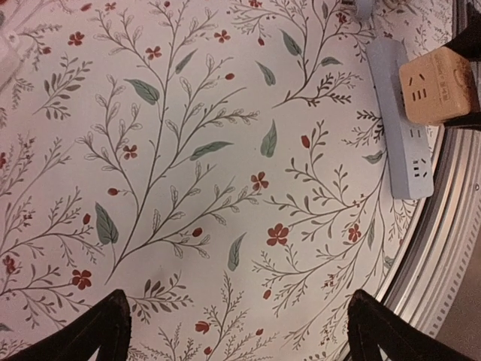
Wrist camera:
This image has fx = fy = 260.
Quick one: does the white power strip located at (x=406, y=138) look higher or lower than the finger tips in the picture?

higher

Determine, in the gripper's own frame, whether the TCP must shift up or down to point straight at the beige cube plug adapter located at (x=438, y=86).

up

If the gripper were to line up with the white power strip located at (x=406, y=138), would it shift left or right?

right

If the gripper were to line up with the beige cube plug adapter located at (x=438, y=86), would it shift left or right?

right

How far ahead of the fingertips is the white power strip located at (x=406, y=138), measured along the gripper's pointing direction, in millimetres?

143 millimetres

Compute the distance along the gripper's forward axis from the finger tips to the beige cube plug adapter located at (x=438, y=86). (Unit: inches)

4.2 inches

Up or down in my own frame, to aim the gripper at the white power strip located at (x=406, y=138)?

up

